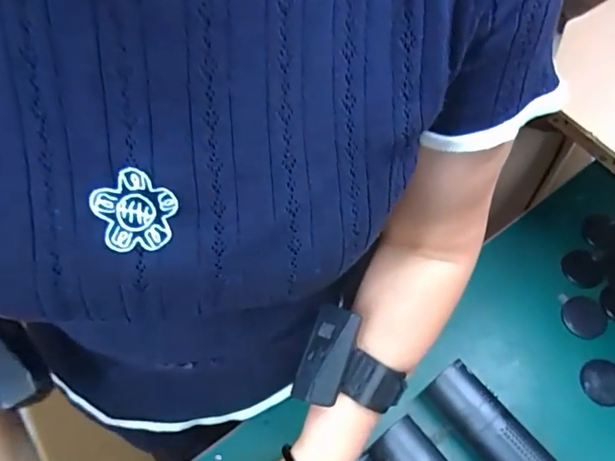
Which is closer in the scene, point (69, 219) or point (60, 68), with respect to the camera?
point (60, 68)

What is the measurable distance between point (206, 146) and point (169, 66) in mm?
33

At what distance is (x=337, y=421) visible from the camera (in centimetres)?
35.9

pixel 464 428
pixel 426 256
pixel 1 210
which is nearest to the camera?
pixel 1 210

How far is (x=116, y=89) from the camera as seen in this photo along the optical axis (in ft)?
0.607

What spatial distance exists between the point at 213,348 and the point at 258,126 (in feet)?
0.665

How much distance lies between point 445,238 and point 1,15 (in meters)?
0.284

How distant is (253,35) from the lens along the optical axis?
0.183 meters

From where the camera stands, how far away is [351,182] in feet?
0.717

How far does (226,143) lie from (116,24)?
57 millimetres

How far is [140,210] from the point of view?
21.1 centimetres

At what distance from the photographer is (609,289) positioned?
22.72 inches

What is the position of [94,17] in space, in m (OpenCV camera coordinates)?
(-0.075, -0.075, 0.172)

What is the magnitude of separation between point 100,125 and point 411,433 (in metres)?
0.409

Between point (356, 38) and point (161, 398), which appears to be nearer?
point (356, 38)

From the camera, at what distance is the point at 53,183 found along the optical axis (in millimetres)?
198

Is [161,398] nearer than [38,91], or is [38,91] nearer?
[38,91]

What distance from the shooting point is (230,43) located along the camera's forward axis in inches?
7.19

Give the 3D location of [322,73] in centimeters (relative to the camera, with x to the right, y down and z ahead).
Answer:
(0.6, -6.4, 19.5)

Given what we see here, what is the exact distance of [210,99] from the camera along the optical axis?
0.191 meters

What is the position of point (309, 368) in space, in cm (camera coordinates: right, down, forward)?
(0.2, 9.8, 33.9)

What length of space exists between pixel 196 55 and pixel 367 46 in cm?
6.8

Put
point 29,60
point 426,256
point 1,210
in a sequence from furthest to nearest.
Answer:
point 426,256 > point 1,210 > point 29,60
